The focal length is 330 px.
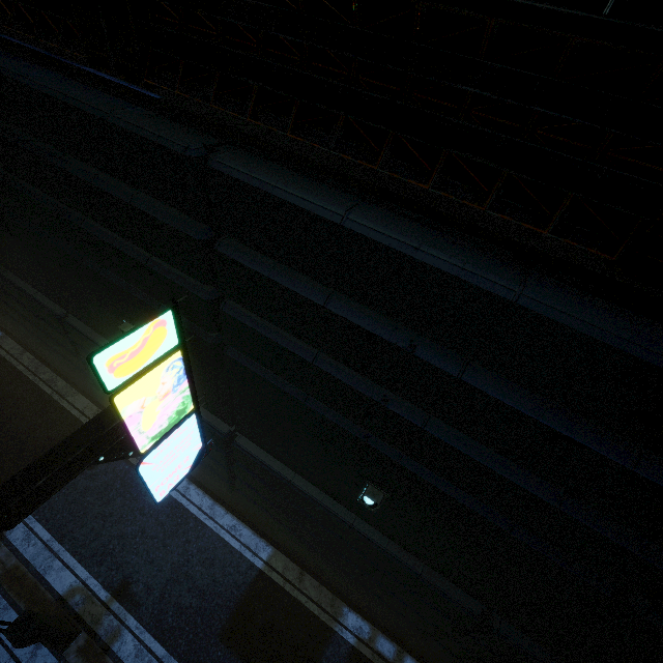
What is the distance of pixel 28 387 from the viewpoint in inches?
536

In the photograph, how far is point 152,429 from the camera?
18.5ft

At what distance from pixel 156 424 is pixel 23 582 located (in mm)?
9025

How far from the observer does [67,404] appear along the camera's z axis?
1340 centimetres

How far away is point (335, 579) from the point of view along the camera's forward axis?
10.1 m

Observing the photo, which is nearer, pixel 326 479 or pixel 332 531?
pixel 326 479

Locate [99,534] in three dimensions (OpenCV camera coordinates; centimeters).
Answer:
(-743, 650, 1063)

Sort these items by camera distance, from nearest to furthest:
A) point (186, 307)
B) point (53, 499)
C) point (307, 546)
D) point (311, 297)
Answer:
point (311, 297) → point (186, 307) → point (307, 546) → point (53, 499)

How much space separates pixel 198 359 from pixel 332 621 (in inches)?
371

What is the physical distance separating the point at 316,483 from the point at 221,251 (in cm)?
504

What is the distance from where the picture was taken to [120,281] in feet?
19.2

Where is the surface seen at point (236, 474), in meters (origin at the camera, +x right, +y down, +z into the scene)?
(-2.45, 3.71, 8.56)

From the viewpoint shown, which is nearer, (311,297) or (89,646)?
(311,297)

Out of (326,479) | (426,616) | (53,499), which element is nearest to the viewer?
(326,479)

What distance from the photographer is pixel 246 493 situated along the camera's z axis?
9.09 m

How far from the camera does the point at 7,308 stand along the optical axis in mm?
11602

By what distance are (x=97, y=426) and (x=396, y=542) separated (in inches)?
291

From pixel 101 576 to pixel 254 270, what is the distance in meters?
11.8

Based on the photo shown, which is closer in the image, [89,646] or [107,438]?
[107,438]

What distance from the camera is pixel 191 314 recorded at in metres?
5.09

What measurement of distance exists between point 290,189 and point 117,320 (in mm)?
6340

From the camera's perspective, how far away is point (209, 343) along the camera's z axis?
209 inches

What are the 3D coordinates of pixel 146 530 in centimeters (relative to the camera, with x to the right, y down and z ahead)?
(-608, 656, 1090)
